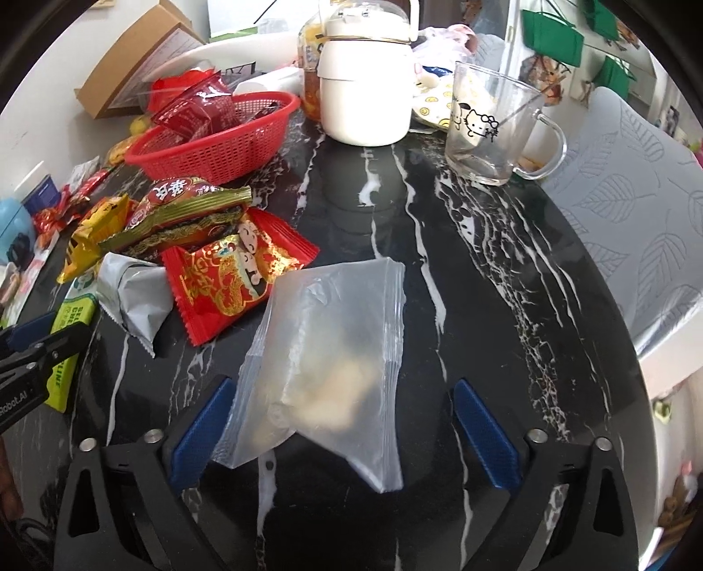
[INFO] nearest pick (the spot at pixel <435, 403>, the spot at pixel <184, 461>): the spot at pixel <184, 461>
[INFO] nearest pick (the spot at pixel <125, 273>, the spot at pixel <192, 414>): the spot at pixel <192, 414>
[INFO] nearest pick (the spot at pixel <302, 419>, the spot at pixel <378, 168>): the spot at pixel <302, 419>
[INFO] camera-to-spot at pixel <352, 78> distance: 7 inches
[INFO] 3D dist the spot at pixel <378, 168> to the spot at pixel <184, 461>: 10 inches
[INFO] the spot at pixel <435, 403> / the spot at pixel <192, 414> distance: 4 inches
